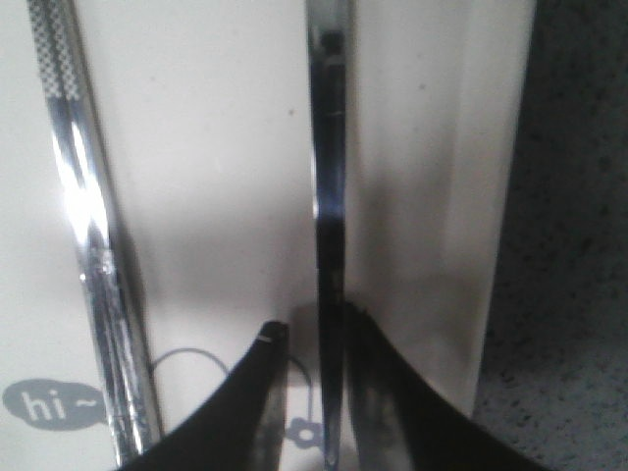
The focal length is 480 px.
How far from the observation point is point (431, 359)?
5.02 inches

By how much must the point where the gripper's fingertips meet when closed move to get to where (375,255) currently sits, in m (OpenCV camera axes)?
(0.013, -0.024, 0.002)

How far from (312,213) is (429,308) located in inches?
1.52

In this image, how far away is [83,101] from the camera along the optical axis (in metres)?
0.108

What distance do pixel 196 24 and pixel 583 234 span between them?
0.328 feet

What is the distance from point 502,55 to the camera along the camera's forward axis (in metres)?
0.101

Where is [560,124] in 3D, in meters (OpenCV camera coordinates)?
(0.055, -0.022, 0.107)

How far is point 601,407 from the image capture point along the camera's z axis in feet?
0.431

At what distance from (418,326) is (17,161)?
0.106 meters

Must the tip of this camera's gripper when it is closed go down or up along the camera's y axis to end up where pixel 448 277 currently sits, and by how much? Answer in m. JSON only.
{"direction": "up", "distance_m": 0.019}

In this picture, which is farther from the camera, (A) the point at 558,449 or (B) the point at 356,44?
(A) the point at 558,449

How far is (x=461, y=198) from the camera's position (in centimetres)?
11.2

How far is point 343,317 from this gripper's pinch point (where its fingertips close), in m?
0.011

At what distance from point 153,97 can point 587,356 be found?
125 mm

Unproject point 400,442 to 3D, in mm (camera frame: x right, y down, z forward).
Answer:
(13, 32, 71)

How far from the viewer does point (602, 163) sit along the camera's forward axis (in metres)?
0.109

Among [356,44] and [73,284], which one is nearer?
[356,44]

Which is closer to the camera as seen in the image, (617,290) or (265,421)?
(265,421)

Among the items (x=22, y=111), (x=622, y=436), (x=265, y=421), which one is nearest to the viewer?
(x=265, y=421)

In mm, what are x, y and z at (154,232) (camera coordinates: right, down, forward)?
(-39, 2, 119)

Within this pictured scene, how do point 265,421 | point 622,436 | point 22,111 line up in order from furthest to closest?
point 622,436, point 22,111, point 265,421

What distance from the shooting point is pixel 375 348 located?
0.096 meters

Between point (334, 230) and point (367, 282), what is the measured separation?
1.7 centimetres

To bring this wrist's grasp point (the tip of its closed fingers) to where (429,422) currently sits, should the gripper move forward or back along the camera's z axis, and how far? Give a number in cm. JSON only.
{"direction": "back", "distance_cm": 4.5}

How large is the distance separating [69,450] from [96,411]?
0.060ft

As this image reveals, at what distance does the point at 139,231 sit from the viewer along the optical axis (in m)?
0.120

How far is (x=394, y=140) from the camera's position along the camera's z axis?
4.28 inches
